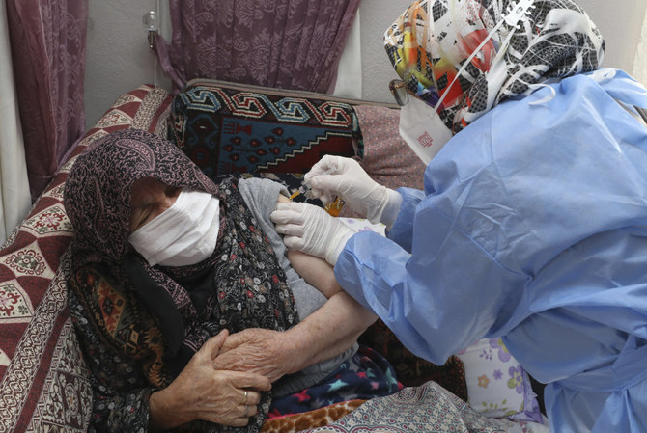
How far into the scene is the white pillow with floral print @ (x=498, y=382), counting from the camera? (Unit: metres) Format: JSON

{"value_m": 1.74}

